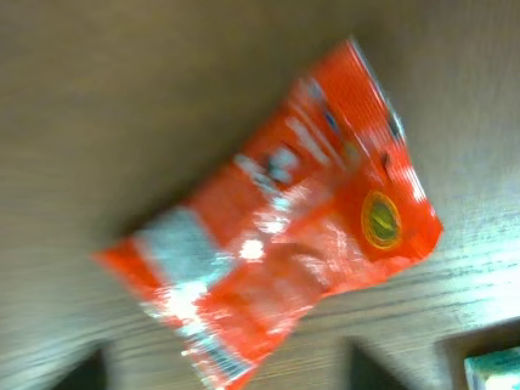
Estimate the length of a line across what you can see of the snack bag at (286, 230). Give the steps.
Real size ≈ 14.9 cm
Opposite edges: (171, 326), (403, 134)
Apparent size = √((403 − 171)² + (326 − 134)²) = 301 px
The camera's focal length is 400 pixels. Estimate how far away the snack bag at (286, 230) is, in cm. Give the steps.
Distance = focal length × real size / apparent size = 400 × 14.9 / 301 = 19.8 cm
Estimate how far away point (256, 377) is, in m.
0.247
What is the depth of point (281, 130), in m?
0.190
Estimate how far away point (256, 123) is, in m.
0.208
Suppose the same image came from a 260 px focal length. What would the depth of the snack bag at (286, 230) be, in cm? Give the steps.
Distance = focal length × real size / apparent size = 260 × 14.9 / 301 = 12.9 cm
